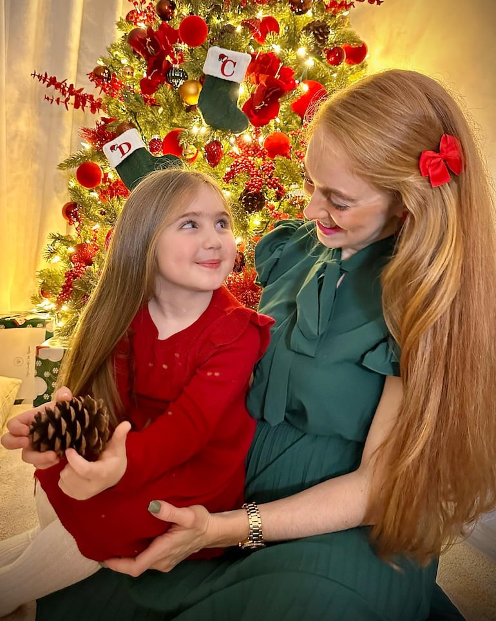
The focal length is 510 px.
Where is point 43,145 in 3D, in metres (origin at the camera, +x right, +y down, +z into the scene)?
(-1.20, -0.96, 2.96)

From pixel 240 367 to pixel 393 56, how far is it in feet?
6.27

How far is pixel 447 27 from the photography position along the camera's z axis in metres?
1.89

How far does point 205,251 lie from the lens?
1006 millimetres

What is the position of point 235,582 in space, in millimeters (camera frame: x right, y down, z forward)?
(-21, 461, 860)

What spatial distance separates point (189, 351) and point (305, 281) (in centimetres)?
31

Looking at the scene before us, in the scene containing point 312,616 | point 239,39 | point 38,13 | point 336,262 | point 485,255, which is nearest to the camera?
point 312,616

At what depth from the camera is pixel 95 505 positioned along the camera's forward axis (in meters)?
0.87

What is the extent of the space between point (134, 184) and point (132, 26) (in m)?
1.22

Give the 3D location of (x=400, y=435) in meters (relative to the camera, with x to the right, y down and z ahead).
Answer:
(0.27, 0.22, 0.89)

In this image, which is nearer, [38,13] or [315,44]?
[315,44]

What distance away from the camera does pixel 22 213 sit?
3.02 metres

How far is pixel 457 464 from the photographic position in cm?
92

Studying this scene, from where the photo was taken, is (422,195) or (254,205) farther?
(254,205)

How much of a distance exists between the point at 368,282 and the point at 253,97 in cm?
106

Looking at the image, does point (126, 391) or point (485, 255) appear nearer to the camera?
point (485, 255)

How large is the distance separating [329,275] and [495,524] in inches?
49.9

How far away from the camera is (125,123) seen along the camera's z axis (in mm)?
1942

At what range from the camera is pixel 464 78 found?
5.89ft

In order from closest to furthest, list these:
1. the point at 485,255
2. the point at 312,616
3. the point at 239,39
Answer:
the point at 312,616 → the point at 485,255 → the point at 239,39

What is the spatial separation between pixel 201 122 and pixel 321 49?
56 cm

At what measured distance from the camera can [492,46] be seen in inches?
64.8

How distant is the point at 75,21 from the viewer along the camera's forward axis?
2.83 m
